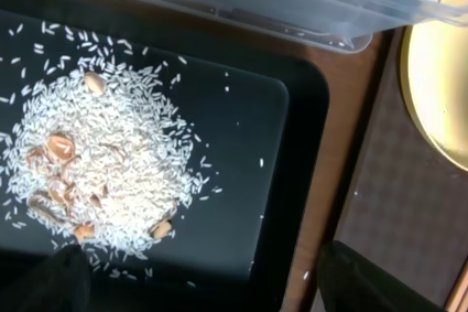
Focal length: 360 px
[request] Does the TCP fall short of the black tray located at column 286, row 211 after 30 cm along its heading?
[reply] no
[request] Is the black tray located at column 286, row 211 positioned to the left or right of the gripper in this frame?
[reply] Right, as far as I can tell.
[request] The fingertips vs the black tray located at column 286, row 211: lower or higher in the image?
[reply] The fingertips are lower in the image.
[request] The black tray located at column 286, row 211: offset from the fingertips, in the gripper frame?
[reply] Go 6.3 cm to the right, 9.1 cm down and 13.8 cm forward.
